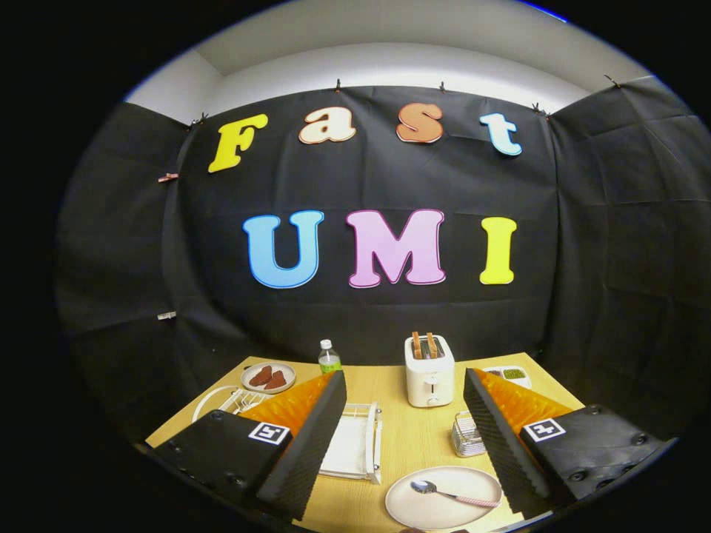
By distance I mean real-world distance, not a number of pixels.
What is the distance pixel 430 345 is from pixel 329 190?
2.209 ft

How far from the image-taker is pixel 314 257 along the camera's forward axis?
0.855 m

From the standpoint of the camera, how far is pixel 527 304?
0.837m

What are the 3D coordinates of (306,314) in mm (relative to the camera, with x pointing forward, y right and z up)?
(881, -189, -200)

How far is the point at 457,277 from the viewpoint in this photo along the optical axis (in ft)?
2.741

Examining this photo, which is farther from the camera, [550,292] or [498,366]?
[550,292]

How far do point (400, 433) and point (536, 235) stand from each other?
3.216ft

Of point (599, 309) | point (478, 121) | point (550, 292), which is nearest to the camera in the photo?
point (599, 309)

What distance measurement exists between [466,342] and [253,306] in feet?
2.856

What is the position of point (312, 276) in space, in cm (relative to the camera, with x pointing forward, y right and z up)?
(86.3, -15.7, -4.0)

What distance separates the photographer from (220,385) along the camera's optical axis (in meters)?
0.657

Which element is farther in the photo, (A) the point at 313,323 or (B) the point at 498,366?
(A) the point at 313,323

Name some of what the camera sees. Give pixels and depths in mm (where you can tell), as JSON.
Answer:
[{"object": "dish rack", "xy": [353, 448], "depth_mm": 390}, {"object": "spoon", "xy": [454, 494]}, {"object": "basket", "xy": [466, 435], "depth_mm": 317}, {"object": "toaster", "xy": [429, 380], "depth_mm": 498}, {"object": "plate", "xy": [409, 511]}, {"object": "table", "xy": [409, 437], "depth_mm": 426}]

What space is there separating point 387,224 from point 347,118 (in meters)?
0.548

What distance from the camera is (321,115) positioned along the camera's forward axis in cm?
81.4

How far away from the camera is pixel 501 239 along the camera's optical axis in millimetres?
815

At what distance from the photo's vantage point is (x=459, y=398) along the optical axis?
0.545 meters

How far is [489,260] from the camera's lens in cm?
82.5
